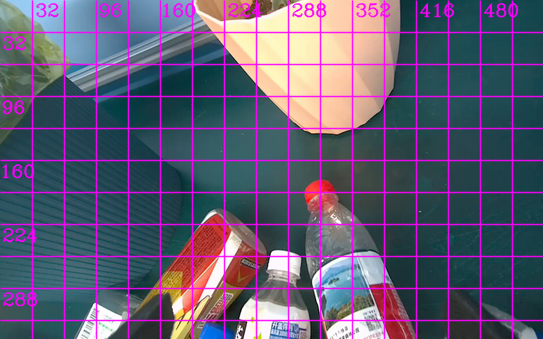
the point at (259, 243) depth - 12.0 inches
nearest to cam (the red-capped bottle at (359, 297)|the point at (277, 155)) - The red-capped bottle at (359, 297)
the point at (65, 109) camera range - 10.8 inches
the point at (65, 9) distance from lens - 19.5 inches
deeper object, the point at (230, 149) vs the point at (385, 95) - The point at (230, 149)
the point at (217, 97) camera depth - 19.3 inches
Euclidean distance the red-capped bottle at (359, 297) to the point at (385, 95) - 8.6 inches
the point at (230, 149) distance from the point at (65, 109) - 7.6 inches
